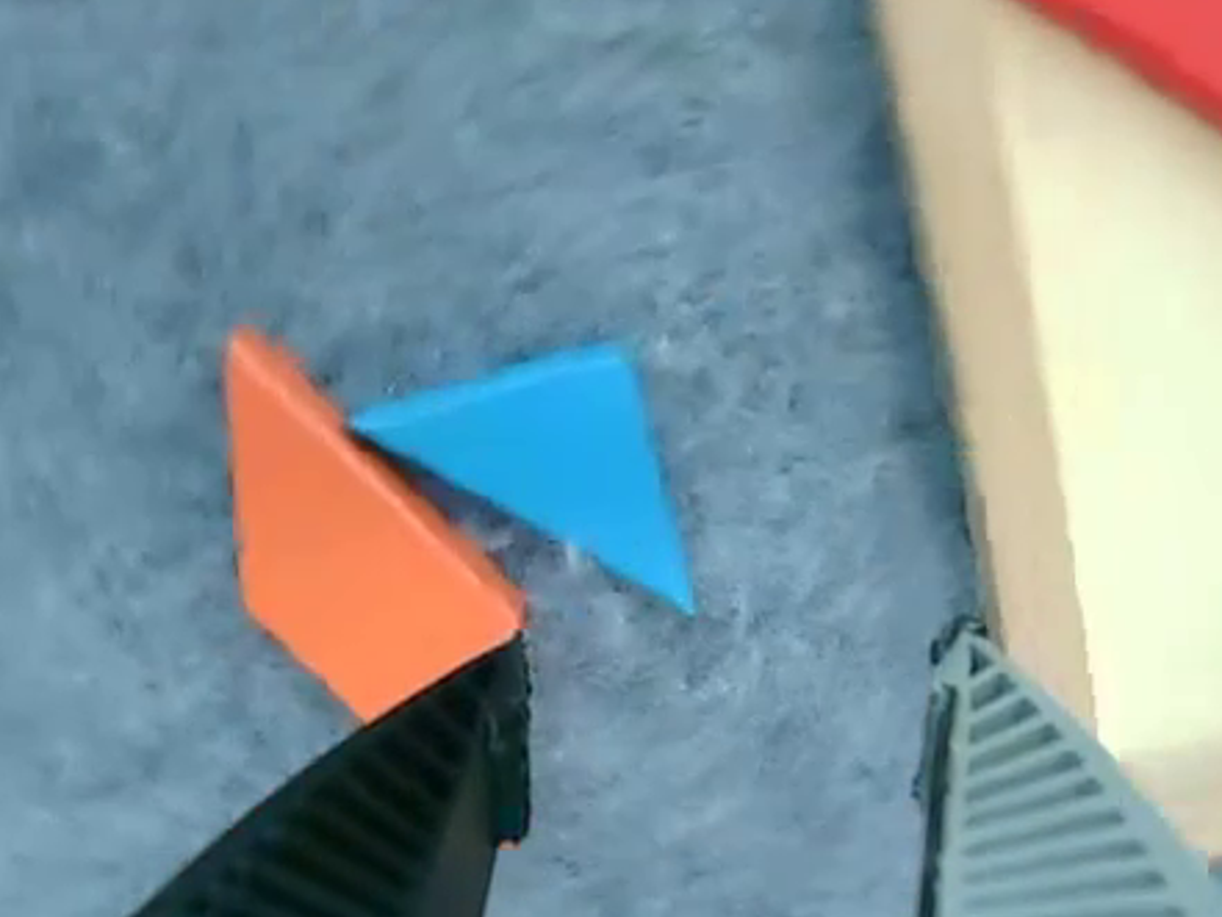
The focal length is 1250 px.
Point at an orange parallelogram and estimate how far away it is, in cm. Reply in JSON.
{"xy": [350, 536], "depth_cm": 15.4}
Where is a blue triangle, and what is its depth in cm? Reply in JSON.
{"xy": [547, 455], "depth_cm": 15.2}
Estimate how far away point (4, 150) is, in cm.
15.1
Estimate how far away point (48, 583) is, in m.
0.165
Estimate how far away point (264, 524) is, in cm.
15.4
